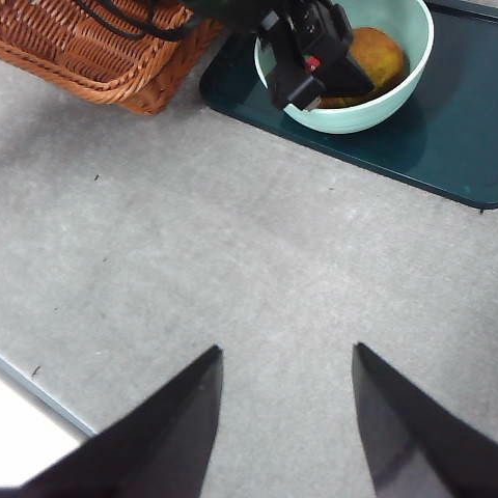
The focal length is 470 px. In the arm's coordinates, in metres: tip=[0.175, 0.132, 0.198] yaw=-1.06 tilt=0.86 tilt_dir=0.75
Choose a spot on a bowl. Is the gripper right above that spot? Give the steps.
Bowl: at (405, 20)
Where the gripper would land: (361, 425)
Offset right in the image ≈ 0.053 m
Offset up in the image ≈ 0.262 m
Image right, in the arm's axes = (cos(yaw), sin(yaw)) = (cos(-1.06), sin(-1.06)) = (0.489, -0.872)
Image up, in the arm's axes = (-sin(yaw), cos(yaw)) = (0.872, 0.489)
Move = offset right * image right + offset up * image up = 0.053 * (0.489, -0.872) + 0.262 * (0.872, 0.489) = (0.254, 0.082) m
Target = tip + move = (0.175, 0.132) + (0.254, 0.082) = (0.429, 0.214) m
Length of the move = sqrt(0.254^2 + 0.082^2) = 0.267 m
Lined up (within 0.02 m)? 0.267 >= 0.02, so no
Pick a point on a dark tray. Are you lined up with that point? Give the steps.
Dark tray: at (465, 140)
Where the gripper would land: (361, 425)
Offset right in the image ≈ 0.086 m
Offset up in the image ≈ 0.188 m
Image right, in the arm's axes = (cos(yaw), sin(yaw)) = (cos(-1.06), sin(-1.06)) = (0.489, -0.872)
Image up, in the arm's axes = (-sin(yaw), cos(yaw)) = (0.872, 0.489)
Move = offset right * image right + offset up * image up = 0.086 * (0.489, -0.872) + 0.188 * (0.872, 0.489) = (0.206, 0.017) m
Target = tip + move = (0.175, 0.132) + (0.206, 0.017) = (0.381, 0.149) m
Length of the move = sqrt(0.206^2 + 0.017^2) = 0.207 m
Lined up (within 0.02 m)? 0.207 >= 0.02, so no
